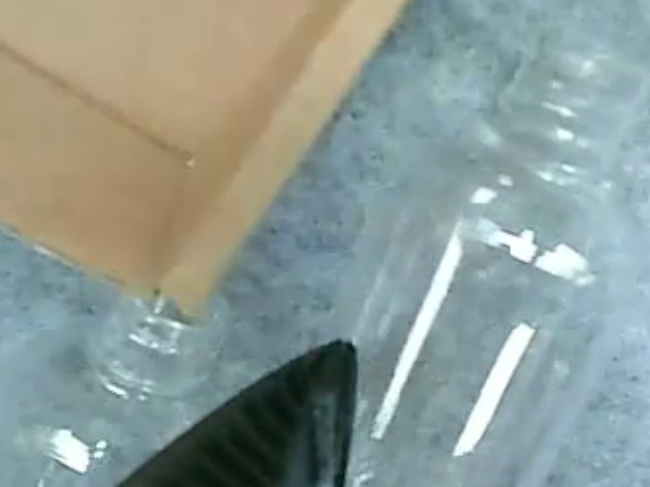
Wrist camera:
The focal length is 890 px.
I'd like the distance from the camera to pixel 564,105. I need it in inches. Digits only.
5.6
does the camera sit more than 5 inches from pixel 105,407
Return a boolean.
true
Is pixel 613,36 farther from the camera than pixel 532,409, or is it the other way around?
pixel 532,409
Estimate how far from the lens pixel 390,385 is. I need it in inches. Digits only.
6.6
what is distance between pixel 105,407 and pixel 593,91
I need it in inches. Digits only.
4.2
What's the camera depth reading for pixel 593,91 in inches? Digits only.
5.5
